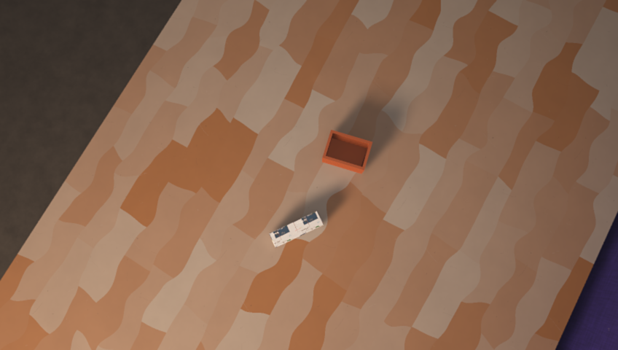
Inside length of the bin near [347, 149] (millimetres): 64
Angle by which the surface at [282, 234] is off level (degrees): 0
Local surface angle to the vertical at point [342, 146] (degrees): 89
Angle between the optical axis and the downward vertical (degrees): 8
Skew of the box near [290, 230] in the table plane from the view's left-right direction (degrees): 25
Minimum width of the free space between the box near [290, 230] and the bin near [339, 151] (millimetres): 87
